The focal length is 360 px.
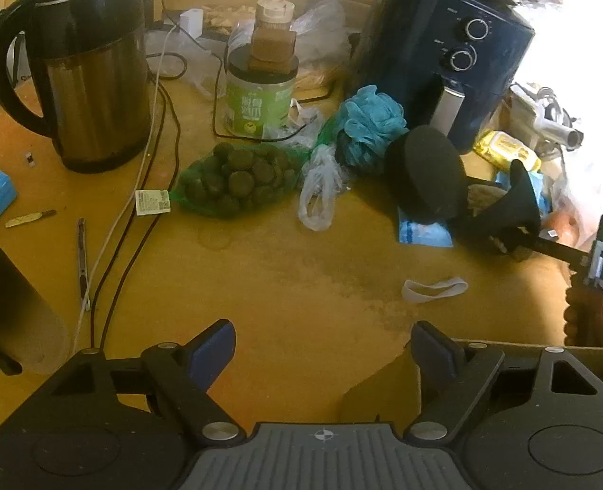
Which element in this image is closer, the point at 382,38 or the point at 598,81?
the point at 382,38

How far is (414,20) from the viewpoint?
37.4 cm

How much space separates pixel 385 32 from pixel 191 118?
0.31 metres

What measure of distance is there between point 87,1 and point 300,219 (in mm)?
345

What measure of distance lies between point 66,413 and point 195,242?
329mm

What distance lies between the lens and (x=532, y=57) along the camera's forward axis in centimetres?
64.5

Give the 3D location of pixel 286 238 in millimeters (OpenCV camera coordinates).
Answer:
(-17, -7, 402)

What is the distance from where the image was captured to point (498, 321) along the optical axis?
1.277 ft

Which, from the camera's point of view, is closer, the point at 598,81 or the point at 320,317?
the point at 320,317

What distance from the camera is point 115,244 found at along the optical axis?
357 millimetres

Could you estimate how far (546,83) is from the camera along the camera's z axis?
1.940ft

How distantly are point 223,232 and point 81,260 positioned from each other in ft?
0.55

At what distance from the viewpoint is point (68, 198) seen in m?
0.38

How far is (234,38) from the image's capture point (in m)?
0.51

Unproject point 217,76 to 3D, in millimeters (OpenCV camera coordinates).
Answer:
(-144, -279, 529)

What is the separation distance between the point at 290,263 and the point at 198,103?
12.47 inches

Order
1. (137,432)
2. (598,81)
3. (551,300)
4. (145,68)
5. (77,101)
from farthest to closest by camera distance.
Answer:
1. (598,81)
2. (551,300)
3. (145,68)
4. (77,101)
5. (137,432)

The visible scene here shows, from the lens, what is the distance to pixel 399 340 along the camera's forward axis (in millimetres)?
356

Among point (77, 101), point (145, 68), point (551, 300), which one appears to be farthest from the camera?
point (551, 300)

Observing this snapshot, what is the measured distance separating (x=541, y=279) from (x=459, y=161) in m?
0.22

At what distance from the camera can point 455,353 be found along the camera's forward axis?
0.09 metres

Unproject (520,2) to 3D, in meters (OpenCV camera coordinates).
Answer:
(0.264, -0.302, 0.293)

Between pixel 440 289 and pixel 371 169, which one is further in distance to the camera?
pixel 371 169
